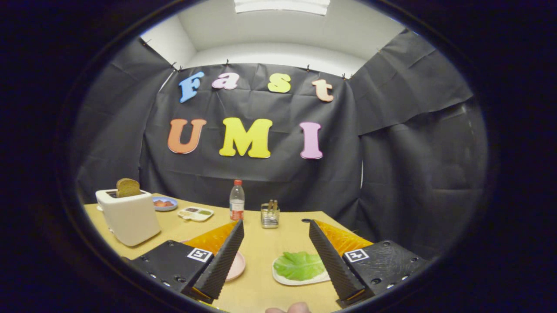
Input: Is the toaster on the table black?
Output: No, the toaster is white.
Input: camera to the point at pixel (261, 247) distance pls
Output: 35.2 centimetres.
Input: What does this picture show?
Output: A fisheye view past two gripper fingers shows a wooden table with a toaster, a bottle and plates, in front of black curtains decorated with colorful letters.
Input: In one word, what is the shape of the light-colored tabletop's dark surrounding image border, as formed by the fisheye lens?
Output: Round
